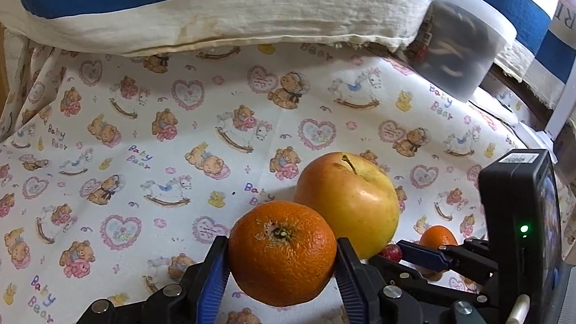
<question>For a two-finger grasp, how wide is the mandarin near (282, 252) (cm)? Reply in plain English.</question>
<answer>A grasp on the mandarin near (282, 252) requires a jaw opening of about 4.6 cm.</answer>
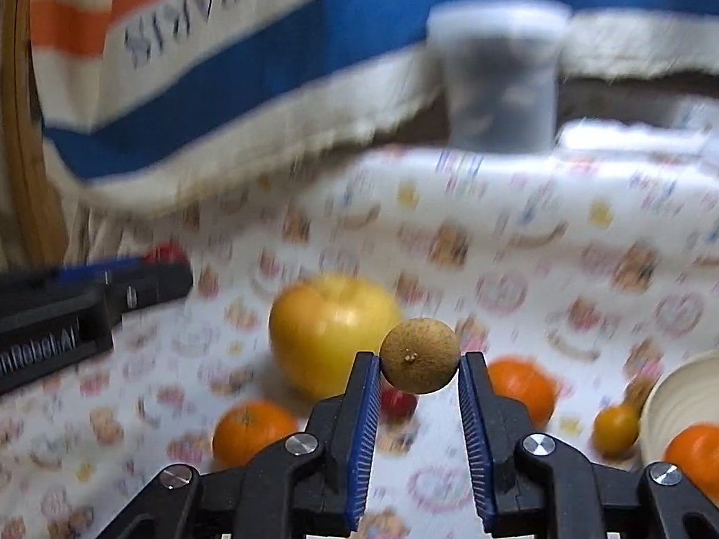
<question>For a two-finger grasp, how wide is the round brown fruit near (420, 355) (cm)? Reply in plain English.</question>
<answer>A grasp on the round brown fruit near (420, 355) requires a jaw opening of about 2.3 cm.</answer>
